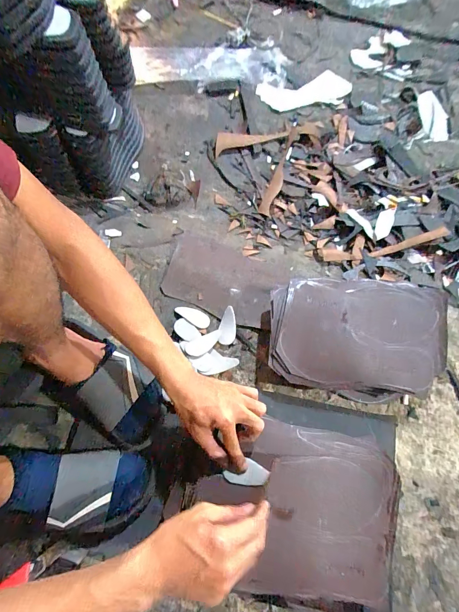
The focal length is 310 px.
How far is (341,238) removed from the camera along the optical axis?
2.278 ft

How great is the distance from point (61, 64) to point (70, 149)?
0.479ft

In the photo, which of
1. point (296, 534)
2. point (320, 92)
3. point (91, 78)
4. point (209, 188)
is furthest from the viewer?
point (320, 92)

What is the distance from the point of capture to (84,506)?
41.1 cm

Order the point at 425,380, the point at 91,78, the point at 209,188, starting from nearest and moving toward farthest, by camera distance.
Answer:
the point at 425,380, the point at 91,78, the point at 209,188

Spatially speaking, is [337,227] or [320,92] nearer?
[337,227]

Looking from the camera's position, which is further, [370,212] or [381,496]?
[370,212]

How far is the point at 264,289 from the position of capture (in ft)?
2.020

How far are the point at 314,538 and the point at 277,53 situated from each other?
1.138m

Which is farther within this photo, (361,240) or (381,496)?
(361,240)

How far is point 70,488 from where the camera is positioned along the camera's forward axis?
0.416 metres

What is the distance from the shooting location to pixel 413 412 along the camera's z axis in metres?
0.538

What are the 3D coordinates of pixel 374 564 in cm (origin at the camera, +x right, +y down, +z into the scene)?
(18.7, 33.5, 38.1)

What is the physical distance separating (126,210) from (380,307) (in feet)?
1.867

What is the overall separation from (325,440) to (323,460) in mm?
30

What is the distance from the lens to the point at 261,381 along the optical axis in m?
0.550

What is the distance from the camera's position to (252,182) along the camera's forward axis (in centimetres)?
78.4

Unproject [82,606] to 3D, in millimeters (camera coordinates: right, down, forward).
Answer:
(-133, 274, 264)

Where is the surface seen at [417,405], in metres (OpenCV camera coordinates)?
(0.328, 0.179, 0.538)

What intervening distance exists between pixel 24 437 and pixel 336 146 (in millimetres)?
887

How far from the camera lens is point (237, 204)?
0.755 m

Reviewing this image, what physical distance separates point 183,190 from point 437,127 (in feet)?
2.002

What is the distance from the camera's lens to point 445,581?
43.5 centimetres
